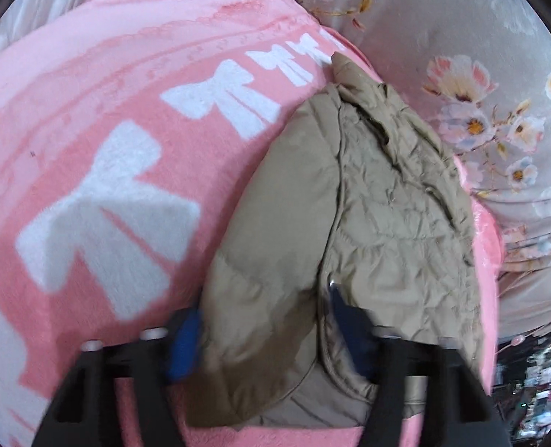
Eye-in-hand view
Is the distance from the camera to the spot at 326,99 greater than the distance to the jacket @ 344,225?
Yes

Give me the depth of the spot at 110,263. Roughly is fine. Reply in plain English.
The spot at 110,263 sits about 9 cm away.

I'd like the distance from the camera to the pink blanket @ 84,135. Roughly is fine. Reply in plain English.
Looks like 10 cm.

